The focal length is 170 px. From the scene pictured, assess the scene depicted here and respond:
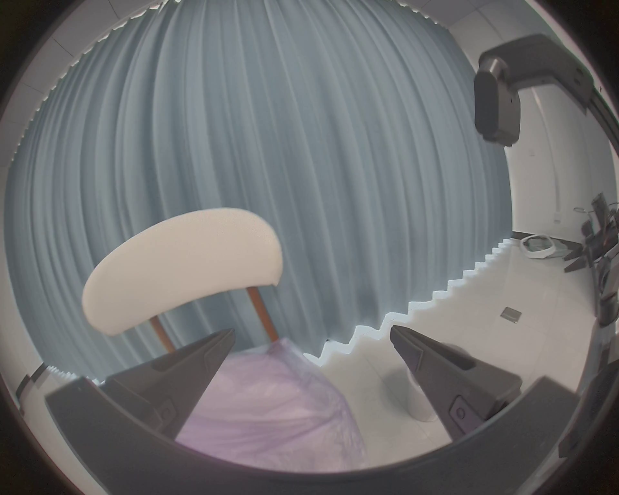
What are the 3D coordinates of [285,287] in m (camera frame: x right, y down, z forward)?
(-0.107, 0.175, 0.725)

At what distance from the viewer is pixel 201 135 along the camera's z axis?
55.6cm

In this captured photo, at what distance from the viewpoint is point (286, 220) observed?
69.4cm

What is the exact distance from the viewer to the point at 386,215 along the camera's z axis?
0.79 m

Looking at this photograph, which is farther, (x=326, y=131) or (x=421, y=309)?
(x=421, y=309)

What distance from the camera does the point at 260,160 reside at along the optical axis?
62.6cm

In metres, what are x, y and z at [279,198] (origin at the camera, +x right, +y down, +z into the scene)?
(-0.124, -0.205, 0.678)

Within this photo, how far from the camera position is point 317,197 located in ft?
2.31

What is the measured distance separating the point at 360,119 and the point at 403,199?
442 millimetres

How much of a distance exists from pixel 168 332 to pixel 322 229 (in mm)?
829

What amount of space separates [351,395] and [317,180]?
0.93 meters

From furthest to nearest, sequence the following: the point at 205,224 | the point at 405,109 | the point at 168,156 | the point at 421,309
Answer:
the point at 421,309, the point at 405,109, the point at 168,156, the point at 205,224

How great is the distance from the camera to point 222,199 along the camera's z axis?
2.072 feet

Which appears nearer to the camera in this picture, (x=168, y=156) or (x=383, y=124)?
(x=168, y=156)

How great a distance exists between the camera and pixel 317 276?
0.77 metres

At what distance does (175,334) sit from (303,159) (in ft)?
3.12

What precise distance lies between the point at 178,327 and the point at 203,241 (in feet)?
1.81

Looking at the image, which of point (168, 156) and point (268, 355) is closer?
point (268, 355)

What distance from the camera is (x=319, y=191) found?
0.70 meters

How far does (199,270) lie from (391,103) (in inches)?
42.90

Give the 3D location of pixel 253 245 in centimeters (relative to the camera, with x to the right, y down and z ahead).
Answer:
(-11.4, -0.4, 33.2)

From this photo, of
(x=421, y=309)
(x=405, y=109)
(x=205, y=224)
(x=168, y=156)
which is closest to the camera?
(x=205, y=224)

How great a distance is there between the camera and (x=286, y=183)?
678mm
